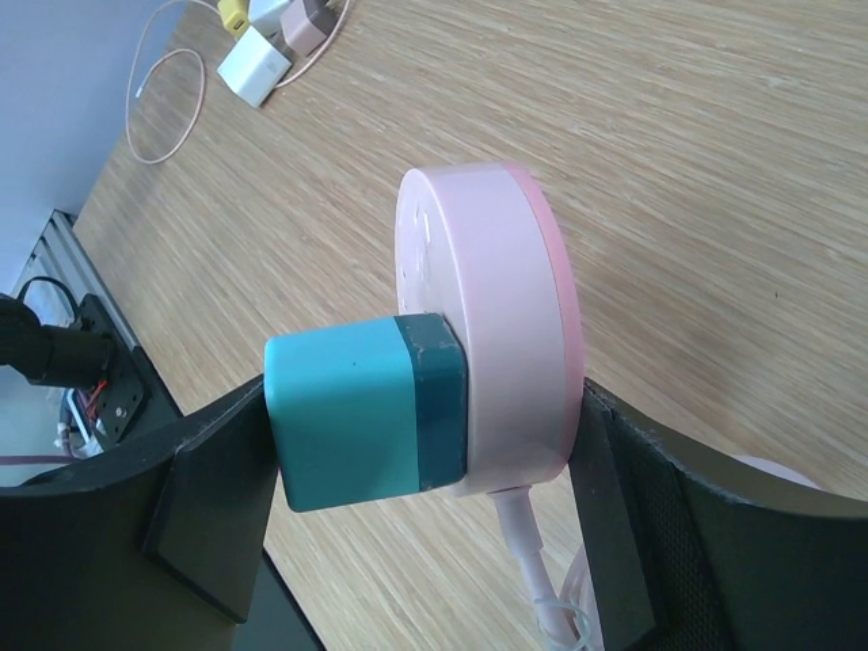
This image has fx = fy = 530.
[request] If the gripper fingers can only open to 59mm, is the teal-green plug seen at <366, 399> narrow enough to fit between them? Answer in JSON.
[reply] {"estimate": true}
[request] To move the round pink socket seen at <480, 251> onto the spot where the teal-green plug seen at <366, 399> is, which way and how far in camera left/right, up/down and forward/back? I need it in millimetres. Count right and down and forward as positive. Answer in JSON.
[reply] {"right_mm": -25, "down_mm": 33, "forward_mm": -6}
